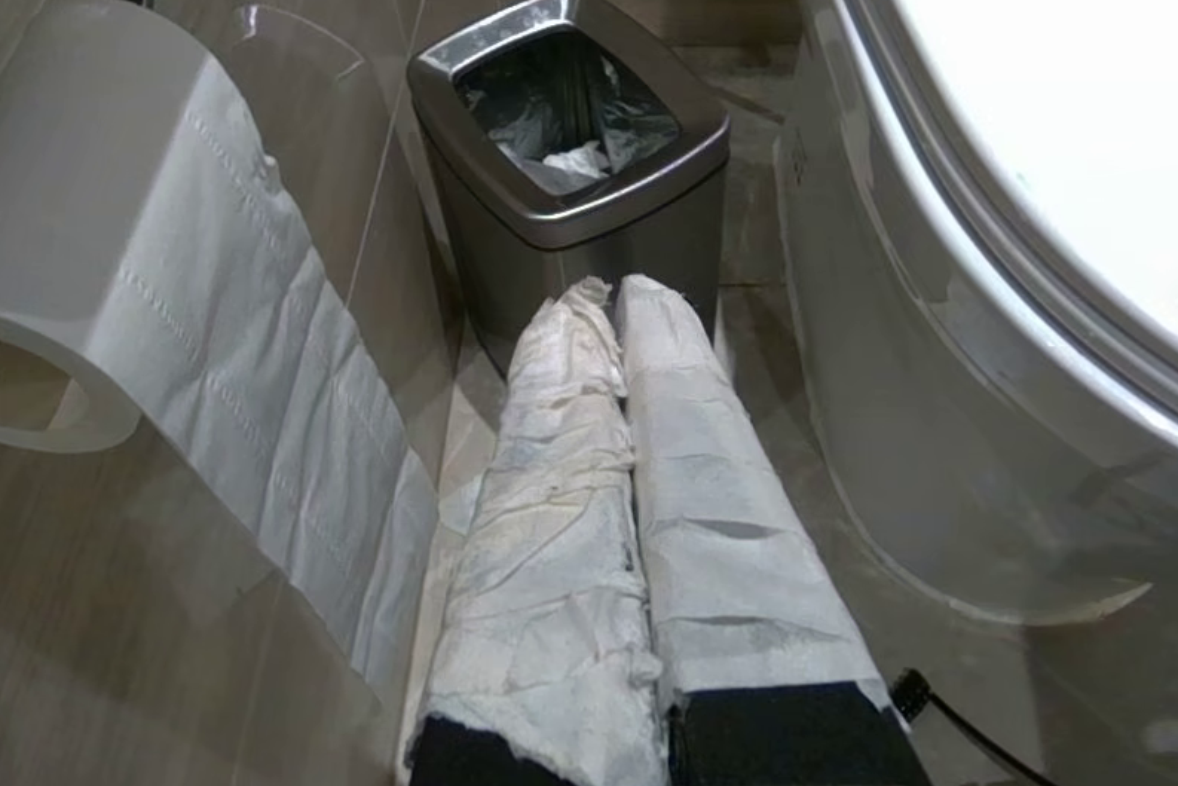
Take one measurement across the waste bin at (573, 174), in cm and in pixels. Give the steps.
Real size ≈ 23.2 cm
Edges: (441, 210), (728, 133)
Apparent size = sqrt((728 - 441)^2 + (210 - 133)^2) = 297 px
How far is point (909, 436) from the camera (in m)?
0.66
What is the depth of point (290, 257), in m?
0.30
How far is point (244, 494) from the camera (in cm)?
28.9
